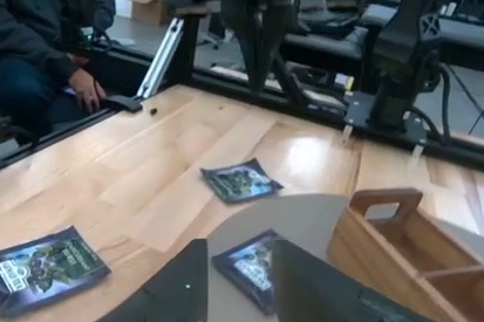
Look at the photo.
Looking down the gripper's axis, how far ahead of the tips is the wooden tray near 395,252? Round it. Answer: about 15cm
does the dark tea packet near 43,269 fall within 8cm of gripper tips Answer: no
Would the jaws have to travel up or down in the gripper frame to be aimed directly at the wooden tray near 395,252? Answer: down
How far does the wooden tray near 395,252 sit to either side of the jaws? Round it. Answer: right 12cm
